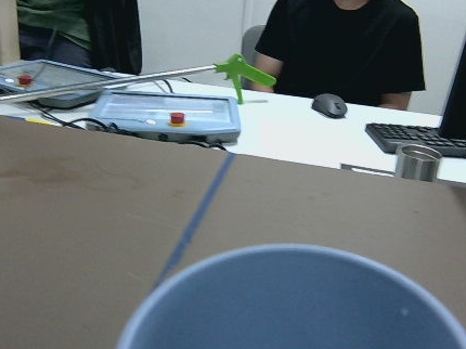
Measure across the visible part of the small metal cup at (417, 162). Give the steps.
True size: about 5.2 cm
Opposite edges: (397, 159), (438, 166)
Size in pixels = sqrt((438 - 397)^2 + (166 - 159)^2) = 42 px
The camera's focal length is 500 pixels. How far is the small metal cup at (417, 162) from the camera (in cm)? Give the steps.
Distance = focal length * true size / size in pixels = 500 * 5.2 / 42 = 61.9 cm
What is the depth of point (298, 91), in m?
1.524
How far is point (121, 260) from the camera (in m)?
0.420
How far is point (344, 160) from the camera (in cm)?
94.1
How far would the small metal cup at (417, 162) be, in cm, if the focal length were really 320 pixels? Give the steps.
Distance = focal length * true size / size in pixels = 320 * 5.2 / 42 = 39.6 cm
